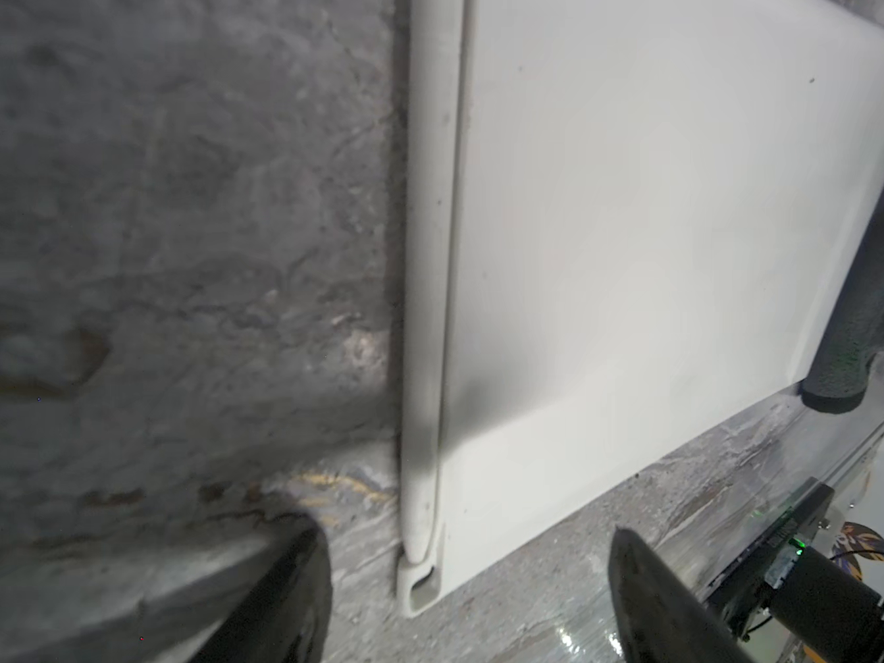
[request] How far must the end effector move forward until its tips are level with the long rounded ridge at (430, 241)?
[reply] 0.7 inches more.
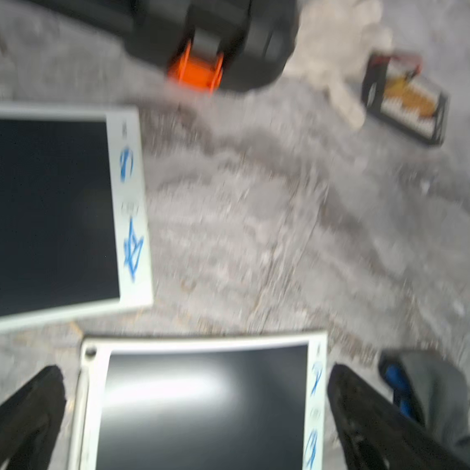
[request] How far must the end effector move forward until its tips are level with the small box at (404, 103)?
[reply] 13.6 inches more.
